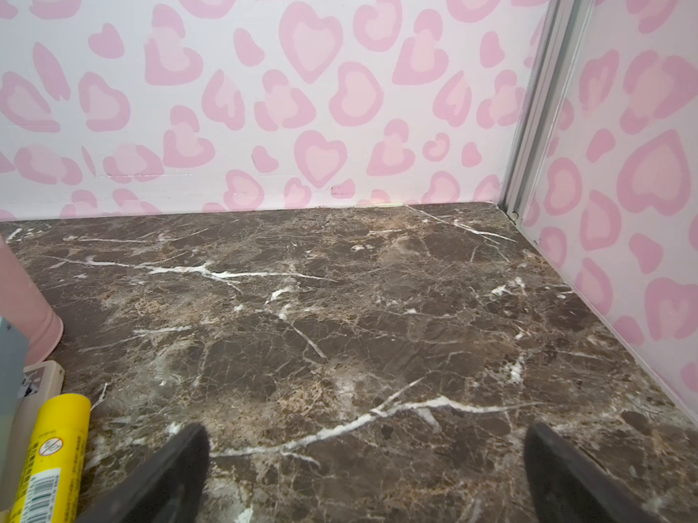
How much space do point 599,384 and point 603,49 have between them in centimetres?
33.9

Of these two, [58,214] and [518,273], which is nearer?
[518,273]

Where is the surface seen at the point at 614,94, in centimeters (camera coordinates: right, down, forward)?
(28.7, -16.8, 33.3)

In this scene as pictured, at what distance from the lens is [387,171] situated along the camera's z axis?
47.4 cm

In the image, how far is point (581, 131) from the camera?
0.38m

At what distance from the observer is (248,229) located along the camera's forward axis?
16.27 inches

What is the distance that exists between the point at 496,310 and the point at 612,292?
0.537ft

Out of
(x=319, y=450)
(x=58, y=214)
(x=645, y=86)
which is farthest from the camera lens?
(x=58, y=214)

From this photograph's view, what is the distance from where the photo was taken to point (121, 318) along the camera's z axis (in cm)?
29.7

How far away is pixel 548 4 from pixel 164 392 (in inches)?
21.64

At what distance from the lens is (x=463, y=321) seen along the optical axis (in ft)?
0.94

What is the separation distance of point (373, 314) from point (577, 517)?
226mm

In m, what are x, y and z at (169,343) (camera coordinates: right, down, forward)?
(-0.148, 0.063, 0.273)

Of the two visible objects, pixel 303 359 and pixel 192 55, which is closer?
pixel 303 359

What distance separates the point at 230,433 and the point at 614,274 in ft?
1.32

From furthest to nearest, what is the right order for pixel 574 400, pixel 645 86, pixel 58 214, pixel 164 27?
1. pixel 58 214
2. pixel 164 27
3. pixel 645 86
4. pixel 574 400

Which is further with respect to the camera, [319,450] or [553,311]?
[553,311]

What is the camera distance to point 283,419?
0.22 meters

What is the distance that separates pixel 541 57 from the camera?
39.7 cm

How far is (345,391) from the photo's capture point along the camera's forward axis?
0.24m

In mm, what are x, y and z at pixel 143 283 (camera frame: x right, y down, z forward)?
(-207, 20, 336)

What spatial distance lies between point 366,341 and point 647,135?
0.33m

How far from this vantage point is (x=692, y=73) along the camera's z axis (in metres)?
0.26
